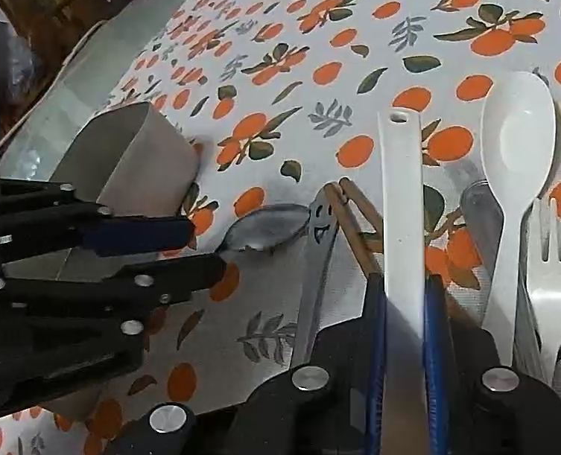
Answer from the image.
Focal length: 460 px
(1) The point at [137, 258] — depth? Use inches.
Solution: 10.2 inches.
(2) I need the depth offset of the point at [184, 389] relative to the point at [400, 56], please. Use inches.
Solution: -1.6 inches.
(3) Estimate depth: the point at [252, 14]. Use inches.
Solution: 17.2 inches.
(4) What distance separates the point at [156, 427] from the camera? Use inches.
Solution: 2.9 inches.
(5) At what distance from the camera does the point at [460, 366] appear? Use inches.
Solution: 3.3 inches.
